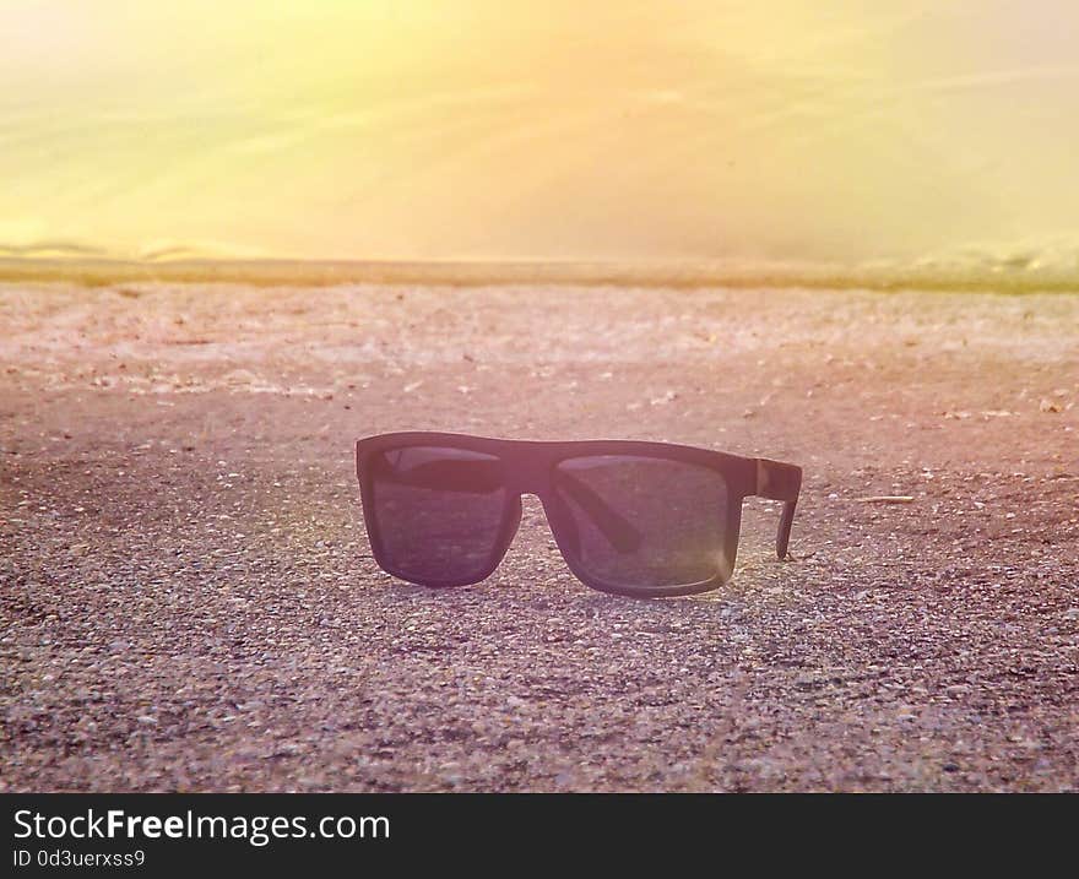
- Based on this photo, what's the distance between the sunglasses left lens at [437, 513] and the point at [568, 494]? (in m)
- 0.045 m
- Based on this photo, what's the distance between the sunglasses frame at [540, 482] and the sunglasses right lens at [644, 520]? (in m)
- 0.037 m
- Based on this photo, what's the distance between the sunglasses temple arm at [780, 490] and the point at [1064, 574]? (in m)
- 0.095 m
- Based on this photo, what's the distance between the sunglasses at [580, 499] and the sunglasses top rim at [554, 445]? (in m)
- 0.020 m
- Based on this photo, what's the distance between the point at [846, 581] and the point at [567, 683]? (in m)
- 0.121 m
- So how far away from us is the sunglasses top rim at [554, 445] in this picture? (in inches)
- 23.5 in
